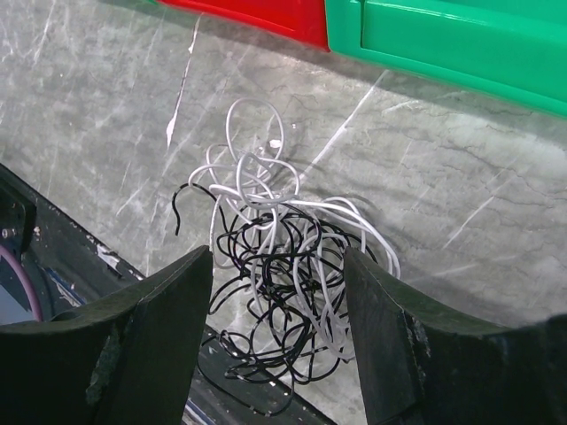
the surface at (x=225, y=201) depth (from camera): 8.9 inches.
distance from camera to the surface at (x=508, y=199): 5.8 inches.
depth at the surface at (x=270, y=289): 7.7 inches.
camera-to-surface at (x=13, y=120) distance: 14.0 inches.
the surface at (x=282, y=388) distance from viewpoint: 8.4 inches.
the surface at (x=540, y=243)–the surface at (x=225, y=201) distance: 6.6 inches.
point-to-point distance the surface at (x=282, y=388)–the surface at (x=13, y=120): 14.7 inches.
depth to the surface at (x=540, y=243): 5.7 inches.
